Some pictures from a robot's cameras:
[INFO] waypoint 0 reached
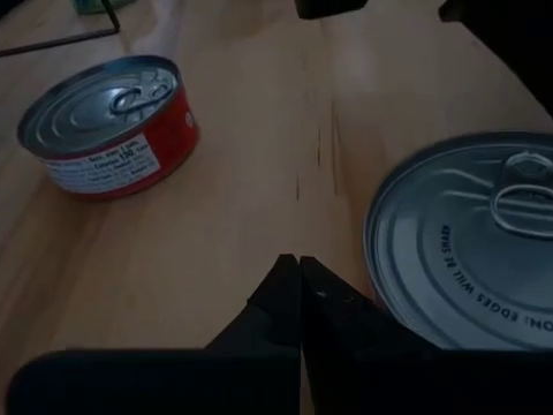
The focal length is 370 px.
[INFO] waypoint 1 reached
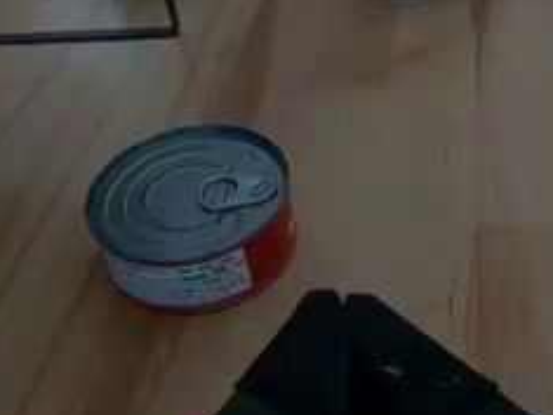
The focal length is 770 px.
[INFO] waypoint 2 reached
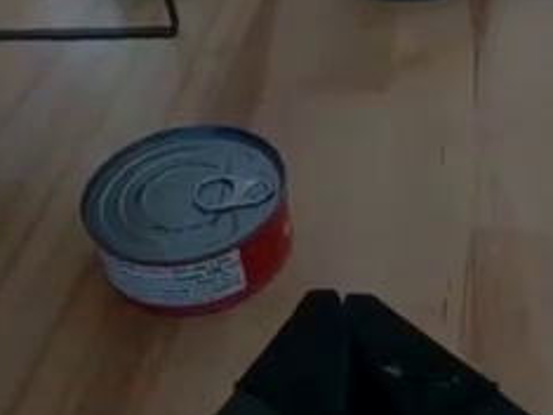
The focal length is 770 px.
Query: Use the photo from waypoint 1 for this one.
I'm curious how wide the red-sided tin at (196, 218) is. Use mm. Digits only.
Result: 78
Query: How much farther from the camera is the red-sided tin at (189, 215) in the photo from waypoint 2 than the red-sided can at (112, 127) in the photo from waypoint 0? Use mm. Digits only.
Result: 131
